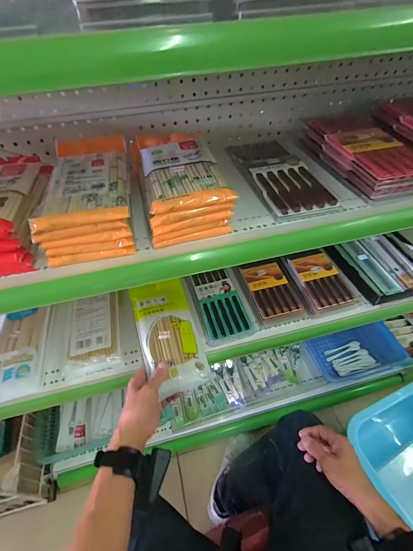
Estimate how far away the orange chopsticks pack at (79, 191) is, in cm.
41.5
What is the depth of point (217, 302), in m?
0.692
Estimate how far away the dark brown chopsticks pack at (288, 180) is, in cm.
52.3
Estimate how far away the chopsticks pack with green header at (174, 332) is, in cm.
59.1
